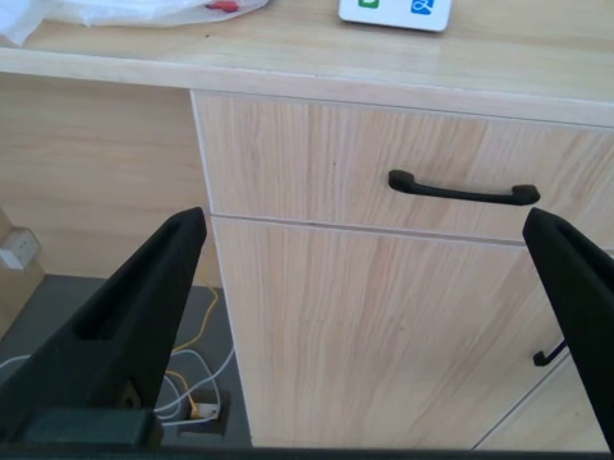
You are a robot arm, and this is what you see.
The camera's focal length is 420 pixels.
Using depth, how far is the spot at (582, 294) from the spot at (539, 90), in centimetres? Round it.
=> ~25 centimetres.
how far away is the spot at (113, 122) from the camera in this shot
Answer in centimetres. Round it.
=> ~96 centimetres.
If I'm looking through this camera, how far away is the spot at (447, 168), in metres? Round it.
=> ~0.31 metres.
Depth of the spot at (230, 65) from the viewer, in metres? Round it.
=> ~0.29 metres.
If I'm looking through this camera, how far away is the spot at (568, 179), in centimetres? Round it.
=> ~30 centimetres.
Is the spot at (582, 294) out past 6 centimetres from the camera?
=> Yes.
